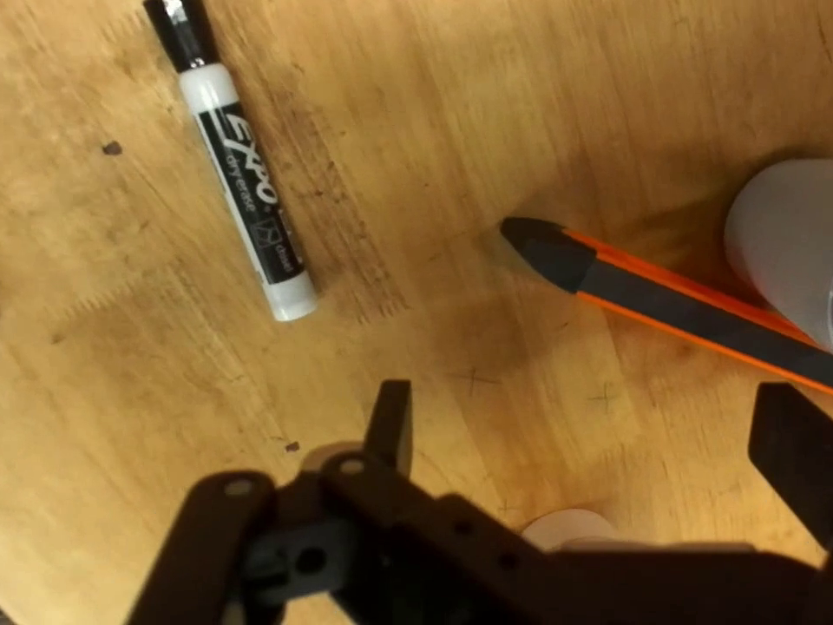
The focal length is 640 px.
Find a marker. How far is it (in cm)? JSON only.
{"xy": [255, 218], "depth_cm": 22.7}
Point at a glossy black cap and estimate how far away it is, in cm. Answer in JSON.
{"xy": [197, 57], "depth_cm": 20.9}
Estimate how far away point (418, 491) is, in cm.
10.3
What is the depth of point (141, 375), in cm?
25.9
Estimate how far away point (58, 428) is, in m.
0.261
